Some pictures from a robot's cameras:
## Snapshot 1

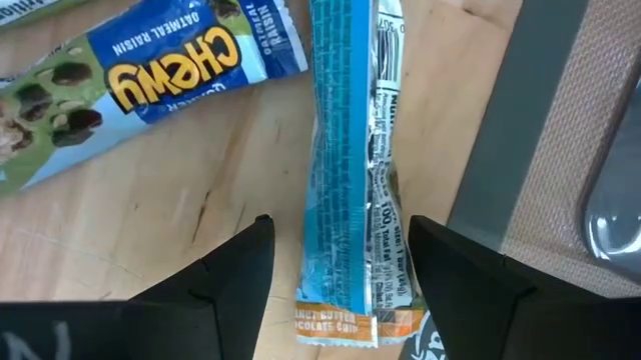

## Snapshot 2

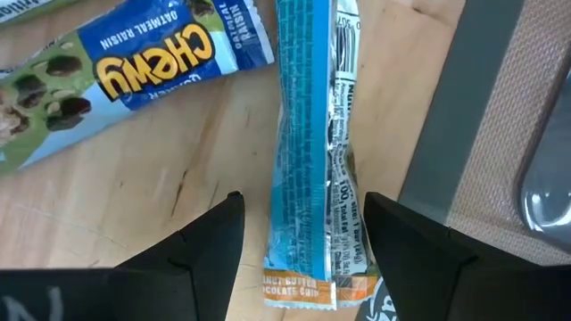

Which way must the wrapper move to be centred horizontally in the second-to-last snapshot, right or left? right
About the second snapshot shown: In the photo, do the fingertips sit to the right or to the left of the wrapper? right
